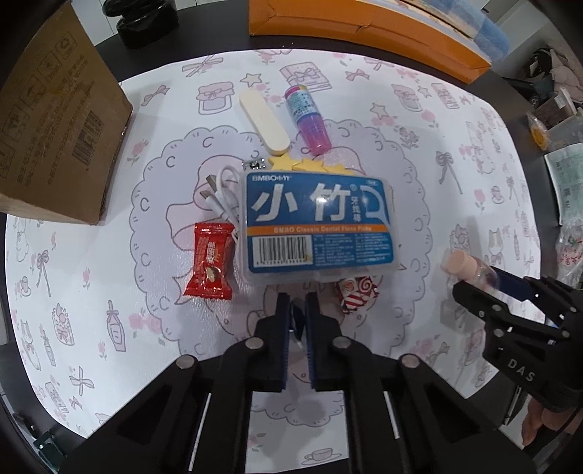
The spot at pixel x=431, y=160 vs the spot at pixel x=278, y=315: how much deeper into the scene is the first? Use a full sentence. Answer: The extra depth of the spot at pixel x=431, y=160 over the spot at pixel x=278, y=315 is 69 mm.
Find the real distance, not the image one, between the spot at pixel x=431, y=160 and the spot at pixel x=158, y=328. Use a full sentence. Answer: The 3D distance between the spot at pixel x=431, y=160 and the spot at pixel x=158, y=328 comes to 261 mm.
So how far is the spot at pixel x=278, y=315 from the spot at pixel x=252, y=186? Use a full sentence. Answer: In the real scene, the spot at pixel x=278, y=315 and the spot at pixel x=252, y=186 are separated by 61 mm, point to point.
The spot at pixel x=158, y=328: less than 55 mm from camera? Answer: no
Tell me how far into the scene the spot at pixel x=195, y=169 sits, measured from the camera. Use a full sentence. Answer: From where the picture was taken, the spot at pixel x=195, y=169 is about 138 mm away.
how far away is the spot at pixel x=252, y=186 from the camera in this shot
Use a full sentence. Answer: The distance from the camera to the spot at pixel x=252, y=186 comes out to 100 mm.
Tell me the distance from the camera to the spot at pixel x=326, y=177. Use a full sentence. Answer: The spot at pixel x=326, y=177 has a depth from the camera of 108 mm.
